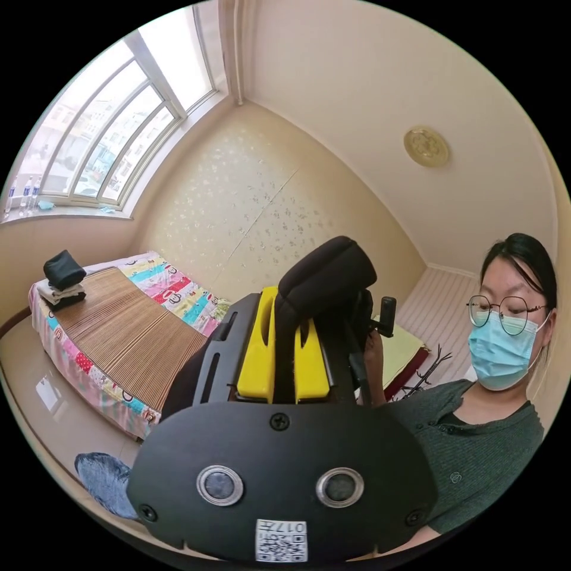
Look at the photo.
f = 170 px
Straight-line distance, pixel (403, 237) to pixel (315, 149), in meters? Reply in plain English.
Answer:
The actual distance between pixel (403, 237) and pixel (315, 149) is close to 1.65 metres.
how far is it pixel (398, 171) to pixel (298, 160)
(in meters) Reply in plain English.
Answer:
Pixel (398, 171) and pixel (298, 160) are 1.09 metres apart.
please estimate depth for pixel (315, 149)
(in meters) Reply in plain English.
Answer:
Pixel (315, 149) has a depth from the camera of 1.50 metres.
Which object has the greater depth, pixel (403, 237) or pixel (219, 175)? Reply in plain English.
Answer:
Of pixel (403, 237) and pixel (219, 175), the one with the larger depth is pixel (403, 237).
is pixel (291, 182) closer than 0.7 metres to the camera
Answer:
no
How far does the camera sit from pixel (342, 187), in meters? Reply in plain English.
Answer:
The z-distance from the camera to pixel (342, 187) is 1.69 metres.
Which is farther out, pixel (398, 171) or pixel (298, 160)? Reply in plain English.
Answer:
Between pixel (298, 160) and pixel (398, 171), the one that lies farther from the camera is pixel (298, 160).
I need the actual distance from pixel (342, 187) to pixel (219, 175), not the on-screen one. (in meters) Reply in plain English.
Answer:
Measured in 3D, the distance from pixel (342, 187) to pixel (219, 175) is 1.41 metres.
